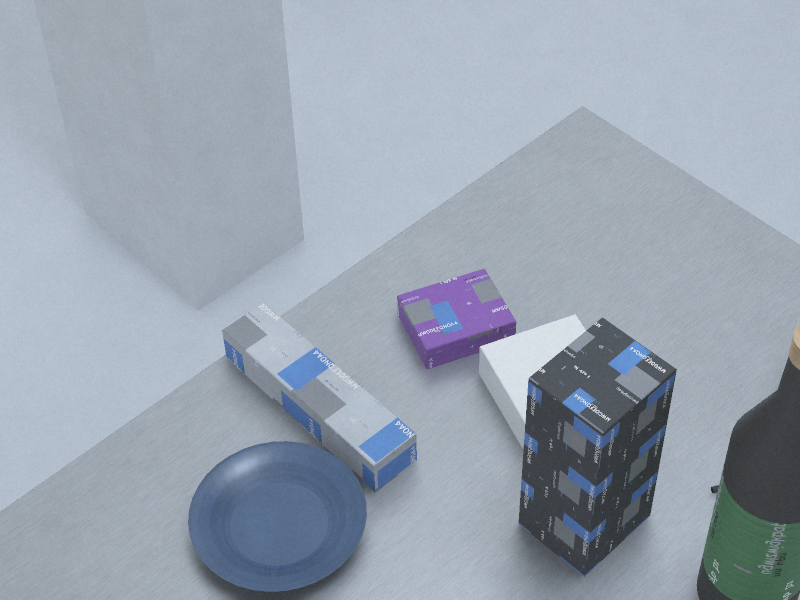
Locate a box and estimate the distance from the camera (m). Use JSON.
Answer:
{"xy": [455, 317], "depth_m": 1.353}

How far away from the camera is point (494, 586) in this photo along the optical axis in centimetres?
120.7

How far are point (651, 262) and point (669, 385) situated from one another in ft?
1.086

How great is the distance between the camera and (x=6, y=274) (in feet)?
8.856

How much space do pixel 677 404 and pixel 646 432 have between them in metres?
0.196

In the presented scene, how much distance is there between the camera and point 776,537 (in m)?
1.076

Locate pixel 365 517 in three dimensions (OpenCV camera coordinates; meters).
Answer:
(-0.027, 0.171, 1.230)

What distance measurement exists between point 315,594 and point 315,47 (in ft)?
6.627

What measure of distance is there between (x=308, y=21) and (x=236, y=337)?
6.262ft

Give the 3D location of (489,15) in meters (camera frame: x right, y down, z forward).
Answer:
(0.180, -0.573, 3.143)

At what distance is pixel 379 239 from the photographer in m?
2.738

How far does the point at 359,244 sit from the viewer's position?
2.730 m

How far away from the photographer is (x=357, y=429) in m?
1.261

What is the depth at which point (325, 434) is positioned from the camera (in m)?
1.281

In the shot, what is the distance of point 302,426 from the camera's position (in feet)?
4.302

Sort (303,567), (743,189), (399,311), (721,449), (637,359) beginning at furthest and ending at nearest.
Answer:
(743,189)
(399,311)
(721,449)
(303,567)
(637,359)

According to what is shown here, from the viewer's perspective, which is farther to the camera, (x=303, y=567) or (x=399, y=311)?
(x=399, y=311)

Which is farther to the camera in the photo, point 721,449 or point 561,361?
point 721,449
